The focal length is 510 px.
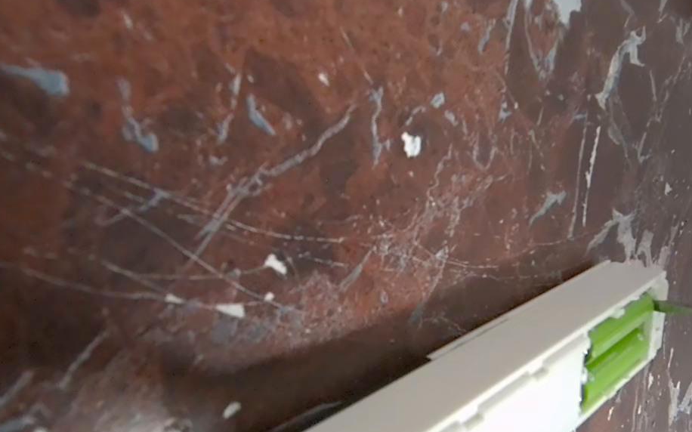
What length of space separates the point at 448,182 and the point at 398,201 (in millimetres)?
18

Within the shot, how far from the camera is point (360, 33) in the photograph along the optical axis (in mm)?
103

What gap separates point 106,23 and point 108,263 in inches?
1.23

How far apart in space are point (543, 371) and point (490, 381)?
0.019m

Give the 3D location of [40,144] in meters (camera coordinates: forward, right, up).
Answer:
(0.068, -0.040, 0.008)

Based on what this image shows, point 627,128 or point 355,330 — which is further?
point 627,128

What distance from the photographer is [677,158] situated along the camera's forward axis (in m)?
0.235

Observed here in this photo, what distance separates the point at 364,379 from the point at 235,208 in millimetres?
49

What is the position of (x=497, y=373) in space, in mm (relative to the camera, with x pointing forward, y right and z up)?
(113, 34, -34)

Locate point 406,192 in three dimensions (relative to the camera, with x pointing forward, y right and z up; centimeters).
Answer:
(11.6, 1.4, 0.4)

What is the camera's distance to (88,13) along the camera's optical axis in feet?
0.233

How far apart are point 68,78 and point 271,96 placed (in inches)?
1.26

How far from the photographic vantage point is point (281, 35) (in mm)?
92

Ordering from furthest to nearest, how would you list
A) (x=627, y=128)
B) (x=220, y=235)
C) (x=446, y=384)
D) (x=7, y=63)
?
(x=627, y=128) → (x=446, y=384) → (x=220, y=235) → (x=7, y=63)

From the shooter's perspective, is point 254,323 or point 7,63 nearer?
point 7,63

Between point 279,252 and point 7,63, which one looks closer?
point 7,63

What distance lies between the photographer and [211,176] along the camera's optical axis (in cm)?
8.4

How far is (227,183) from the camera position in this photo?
86mm

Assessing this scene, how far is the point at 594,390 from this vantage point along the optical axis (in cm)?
13.9

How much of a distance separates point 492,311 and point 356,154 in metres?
0.067

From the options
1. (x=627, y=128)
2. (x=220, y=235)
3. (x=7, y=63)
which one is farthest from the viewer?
(x=627, y=128)

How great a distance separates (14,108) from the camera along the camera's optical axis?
66mm

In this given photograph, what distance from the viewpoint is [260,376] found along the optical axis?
93 millimetres
